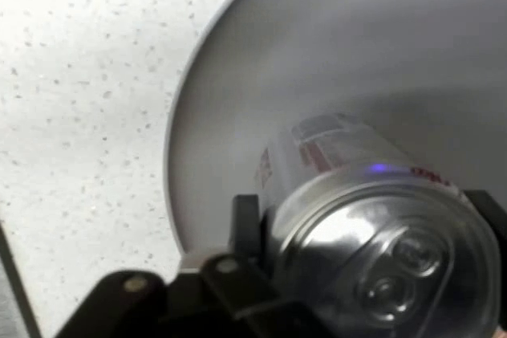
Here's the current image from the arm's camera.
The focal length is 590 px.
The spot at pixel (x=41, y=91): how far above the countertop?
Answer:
roughly 0 mm
